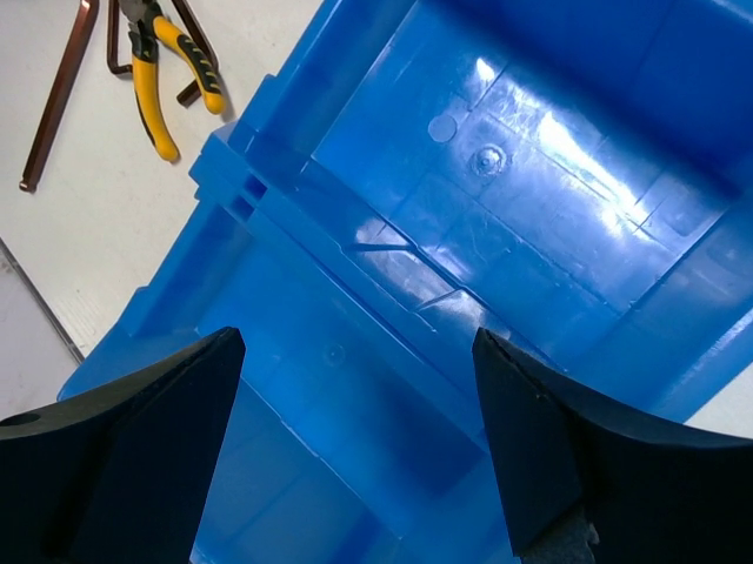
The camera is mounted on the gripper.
Q1. To reach the pliers at (150, 26) in this image, which way should the thin metal rod at (42, 135) go vertically?
A1. Up

Q2. Say the robot moves its gripper 0.4 m forward in the direction it's pointing. Would the fingertips end up past where they'd be level with the pliers at (150, 26)?
A2. Yep

Q3. Tell me if the pliers at (150, 26) is on the left or right side of the fingertips as seen in the image.
A3. Left

